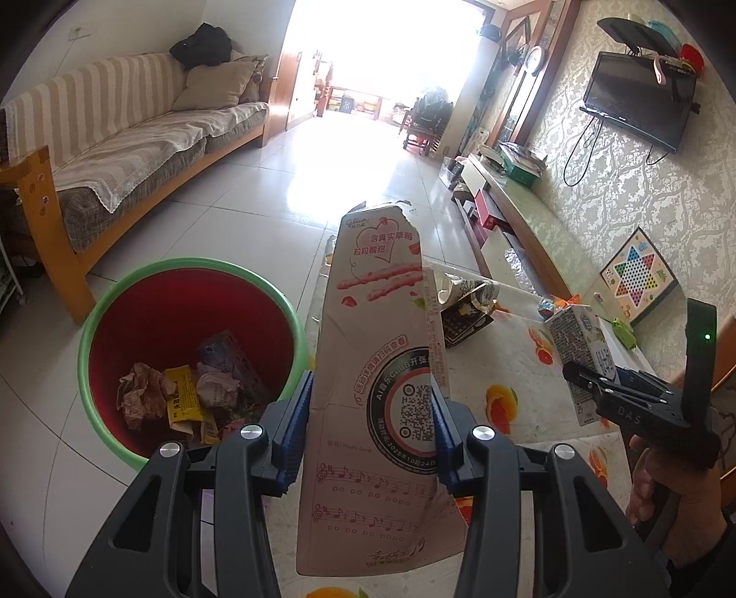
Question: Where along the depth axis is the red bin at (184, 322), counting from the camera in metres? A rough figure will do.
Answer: 0.3 m.

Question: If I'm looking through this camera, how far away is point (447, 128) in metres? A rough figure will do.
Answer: 2.5 m.

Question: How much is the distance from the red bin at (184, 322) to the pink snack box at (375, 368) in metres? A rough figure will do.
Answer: 0.3 m.

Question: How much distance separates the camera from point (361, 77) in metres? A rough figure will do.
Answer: 3.3 m.

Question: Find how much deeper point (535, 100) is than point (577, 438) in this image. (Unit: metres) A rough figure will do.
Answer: 1.1 m.

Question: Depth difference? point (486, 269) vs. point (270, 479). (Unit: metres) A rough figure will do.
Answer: 1.2 m.

